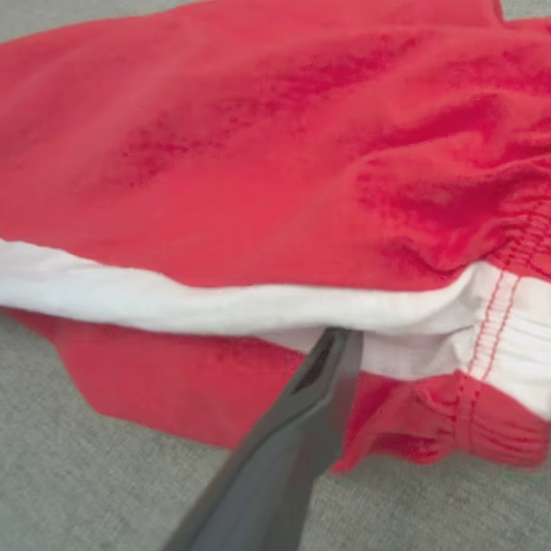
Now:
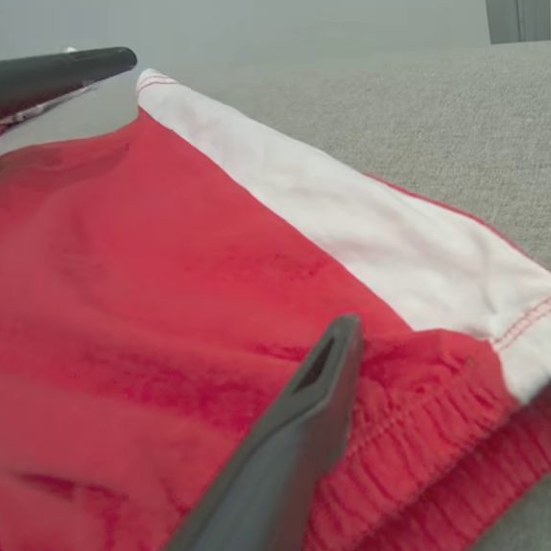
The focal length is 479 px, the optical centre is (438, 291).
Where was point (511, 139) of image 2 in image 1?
out of view
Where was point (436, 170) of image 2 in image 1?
out of view
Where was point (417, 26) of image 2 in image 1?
out of view
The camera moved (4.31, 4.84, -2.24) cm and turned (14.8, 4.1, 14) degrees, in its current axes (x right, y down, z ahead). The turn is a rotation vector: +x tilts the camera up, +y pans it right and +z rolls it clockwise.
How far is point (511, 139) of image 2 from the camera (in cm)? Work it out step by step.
In image 1: out of view, so can't triangulate
Depth ≈ 20.2 cm
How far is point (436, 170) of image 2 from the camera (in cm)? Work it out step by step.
In image 1: out of view, so can't triangulate
Depth ≈ 19.6 cm
